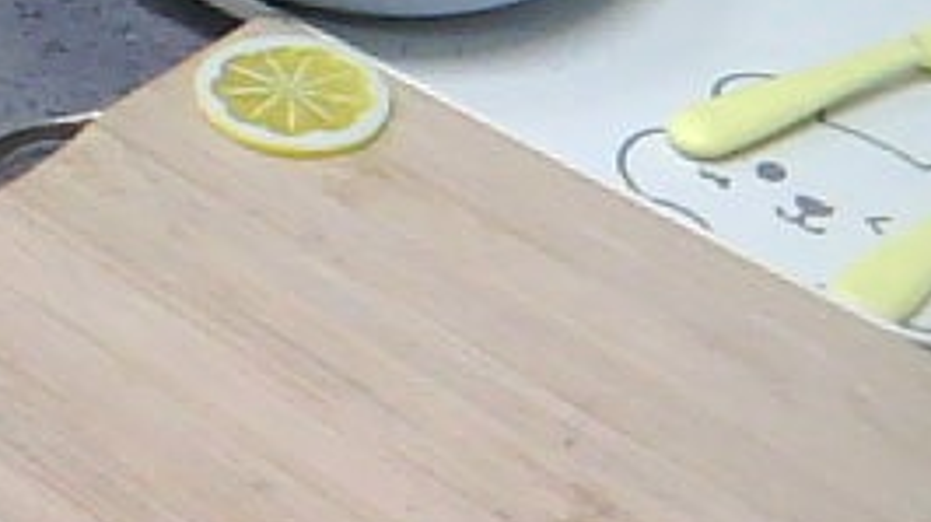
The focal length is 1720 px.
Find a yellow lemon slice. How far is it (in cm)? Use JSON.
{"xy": [292, 96], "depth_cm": 50.2}
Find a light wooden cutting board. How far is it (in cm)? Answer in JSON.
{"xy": [271, 474], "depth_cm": 39.9}
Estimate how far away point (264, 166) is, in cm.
48.4
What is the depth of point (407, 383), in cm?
42.6
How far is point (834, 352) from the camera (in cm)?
45.0
